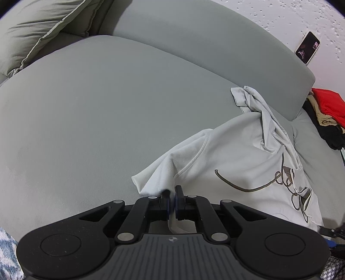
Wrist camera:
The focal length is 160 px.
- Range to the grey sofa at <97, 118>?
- 8.7 in
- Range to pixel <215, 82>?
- 16.7 in
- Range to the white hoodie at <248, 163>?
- 9.4 in
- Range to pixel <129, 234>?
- 2.4 in
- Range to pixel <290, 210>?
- 7.9 in
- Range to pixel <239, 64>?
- 18.3 in
